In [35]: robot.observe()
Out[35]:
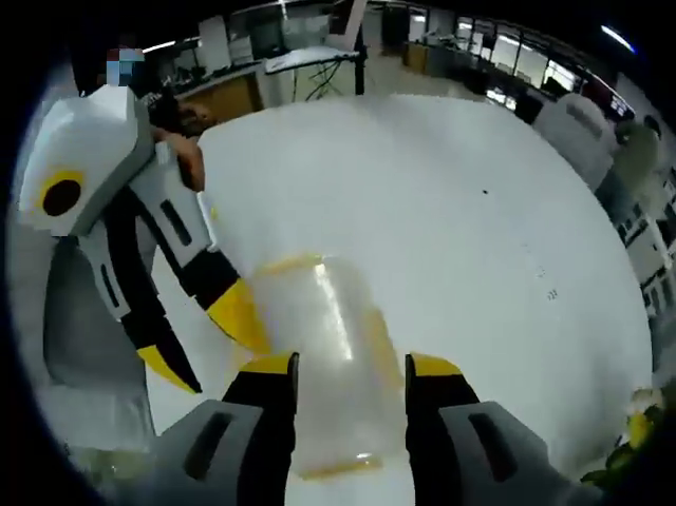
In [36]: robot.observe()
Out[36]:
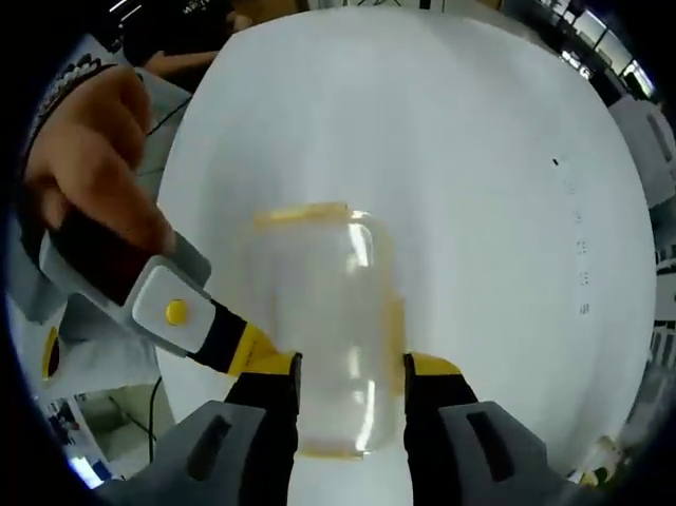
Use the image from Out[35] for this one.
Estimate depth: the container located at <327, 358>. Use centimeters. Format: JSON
{"answer_cm": 21.0}
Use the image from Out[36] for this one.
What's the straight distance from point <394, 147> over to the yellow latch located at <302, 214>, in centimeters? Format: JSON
{"answer_cm": 12.0}
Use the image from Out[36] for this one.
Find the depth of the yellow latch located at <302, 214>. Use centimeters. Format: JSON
{"answer_cm": 21.0}
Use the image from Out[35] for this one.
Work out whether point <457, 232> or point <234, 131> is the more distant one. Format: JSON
{"answer": "point <234, 131>"}
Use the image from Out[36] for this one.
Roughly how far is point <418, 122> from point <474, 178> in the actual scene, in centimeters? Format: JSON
{"answer_cm": 8.9}
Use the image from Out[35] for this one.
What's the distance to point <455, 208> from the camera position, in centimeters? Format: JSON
{"answer_cm": 30.9}
